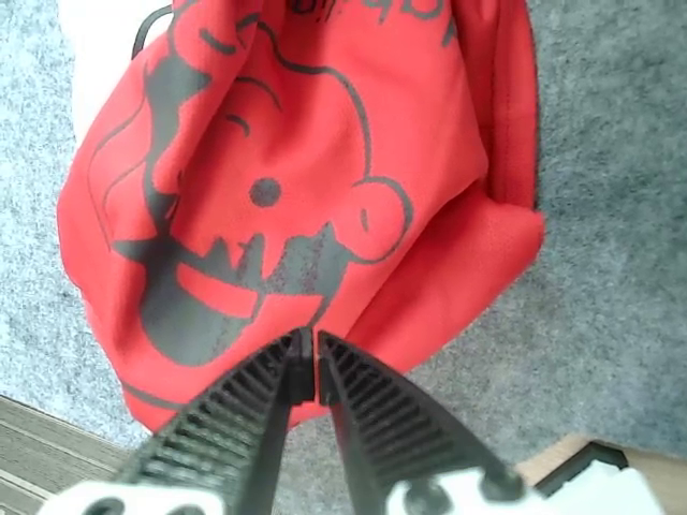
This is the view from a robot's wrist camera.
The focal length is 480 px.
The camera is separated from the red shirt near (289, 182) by 15.0 centimetres.
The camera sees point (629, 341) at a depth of 19.8 centimetres.
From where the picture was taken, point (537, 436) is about 21.1 centimetres away.
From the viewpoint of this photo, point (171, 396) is 15.7 centimetres away.
